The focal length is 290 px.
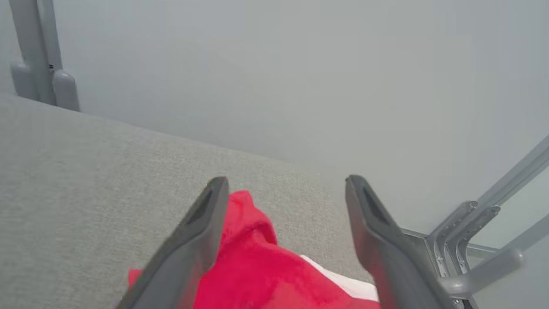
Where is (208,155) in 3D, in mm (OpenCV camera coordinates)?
(-73, 1, 323)

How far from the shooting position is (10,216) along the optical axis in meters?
0.205

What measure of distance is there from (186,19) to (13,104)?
283mm

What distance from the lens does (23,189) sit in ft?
0.730

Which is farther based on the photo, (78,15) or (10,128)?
(78,15)

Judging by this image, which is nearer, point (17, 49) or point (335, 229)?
point (335, 229)

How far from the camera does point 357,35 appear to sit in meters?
0.478

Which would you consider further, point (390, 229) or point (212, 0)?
point (212, 0)

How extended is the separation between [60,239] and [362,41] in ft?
1.595

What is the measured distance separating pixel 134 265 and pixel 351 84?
467 millimetres

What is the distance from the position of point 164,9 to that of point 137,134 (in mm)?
270

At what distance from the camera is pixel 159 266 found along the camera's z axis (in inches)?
2.72

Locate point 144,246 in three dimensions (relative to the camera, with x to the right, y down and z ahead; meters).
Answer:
(-0.098, 0.069, 0.222)

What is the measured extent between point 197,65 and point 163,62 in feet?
0.214

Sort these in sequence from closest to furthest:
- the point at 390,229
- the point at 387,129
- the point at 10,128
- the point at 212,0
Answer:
the point at 390,229 → the point at 10,128 → the point at 212,0 → the point at 387,129

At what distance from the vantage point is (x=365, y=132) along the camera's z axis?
0.622 metres

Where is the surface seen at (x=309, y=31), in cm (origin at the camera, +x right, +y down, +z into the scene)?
(6.0, -21.1, 47.9)

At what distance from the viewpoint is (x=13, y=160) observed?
23.7 centimetres

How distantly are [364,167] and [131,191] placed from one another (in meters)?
0.555

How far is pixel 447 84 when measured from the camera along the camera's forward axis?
0.526 meters

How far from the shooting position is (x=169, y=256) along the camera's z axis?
72 millimetres

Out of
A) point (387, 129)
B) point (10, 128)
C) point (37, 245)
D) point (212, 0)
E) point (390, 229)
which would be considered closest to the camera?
point (390, 229)

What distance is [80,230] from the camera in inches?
8.48
